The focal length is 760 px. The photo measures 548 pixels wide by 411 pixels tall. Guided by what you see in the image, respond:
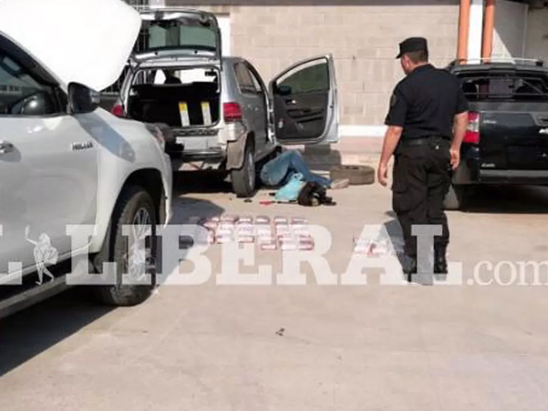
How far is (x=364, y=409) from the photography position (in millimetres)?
3871

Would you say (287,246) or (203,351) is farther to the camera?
(287,246)

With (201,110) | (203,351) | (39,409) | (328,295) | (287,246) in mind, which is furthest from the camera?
(201,110)

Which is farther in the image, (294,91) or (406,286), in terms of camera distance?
(294,91)

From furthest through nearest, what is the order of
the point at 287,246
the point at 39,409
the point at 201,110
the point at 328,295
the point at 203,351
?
the point at 201,110 → the point at 287,246 → the point at 328,295 → the point at 203,351 → the point at 39,409

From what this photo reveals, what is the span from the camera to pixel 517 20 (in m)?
14.3

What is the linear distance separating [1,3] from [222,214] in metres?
3.49

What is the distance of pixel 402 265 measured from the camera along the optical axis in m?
6.54

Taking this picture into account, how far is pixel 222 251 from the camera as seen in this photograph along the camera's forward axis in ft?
22.8

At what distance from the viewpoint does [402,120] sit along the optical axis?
5.83 meters

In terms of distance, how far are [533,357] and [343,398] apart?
133 cm

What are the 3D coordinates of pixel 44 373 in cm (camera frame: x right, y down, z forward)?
(-128, 94, 423)

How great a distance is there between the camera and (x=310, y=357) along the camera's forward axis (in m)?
4.52

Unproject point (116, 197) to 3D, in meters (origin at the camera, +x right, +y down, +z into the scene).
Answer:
(-1.04, -0.06, 5.01)

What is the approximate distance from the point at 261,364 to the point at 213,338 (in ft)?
1.69

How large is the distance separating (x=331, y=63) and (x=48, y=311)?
20.3 ft

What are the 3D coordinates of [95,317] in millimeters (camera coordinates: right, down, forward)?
(-1223, 766, 5183)

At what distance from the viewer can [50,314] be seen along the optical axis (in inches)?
207

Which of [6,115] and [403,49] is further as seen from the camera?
[403,49]

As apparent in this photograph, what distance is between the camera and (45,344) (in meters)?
4.69

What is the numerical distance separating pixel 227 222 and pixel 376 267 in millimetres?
2142

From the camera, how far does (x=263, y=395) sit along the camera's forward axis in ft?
13.2

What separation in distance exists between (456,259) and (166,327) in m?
2.97
